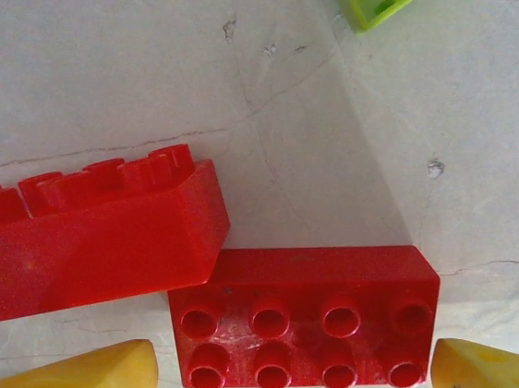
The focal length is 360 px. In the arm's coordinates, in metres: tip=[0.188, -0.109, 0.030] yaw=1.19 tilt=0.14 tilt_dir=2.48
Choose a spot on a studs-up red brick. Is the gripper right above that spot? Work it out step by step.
Studs-up red brick: at (300, 318)
Where the gripper would land: (293, 359)
Offset right in the picture ~ 0.001 m
Offset up in the picture ~ 0.013 m
Picture right, in the arm's axes = (cos(yaw), sin(yaw)) = (cos(1.19), sin(1.19)) = (0.372, 0.928)
Picture up, in the arm's axes = (-sin(yaw), cos(yaw)) = (-0.928, 0.372)
Move = offset right * picture right + offset up * picture up = 0.001 * (0.372, 0.928) + 0.013 * (-0.928, 0.372) = (-0.012, 0.006) m
Goal = tip + move = (0.188, -0.109) + (-0.012, 0.006) = (0.176, -0.103) m
Length of the move = sqrt((-0.012)**2 + 0.006**2) = 0.013 m
Lined up (within 0.02 m)? 0.013 < 0.02, so yes
